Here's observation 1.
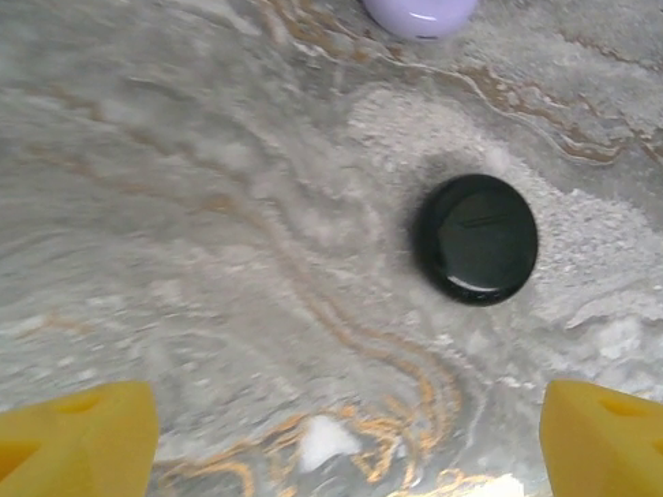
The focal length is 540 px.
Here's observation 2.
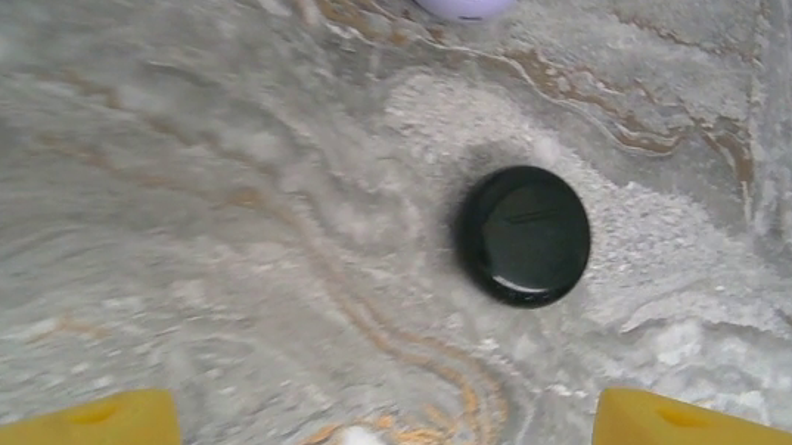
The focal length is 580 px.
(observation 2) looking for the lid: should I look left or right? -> right
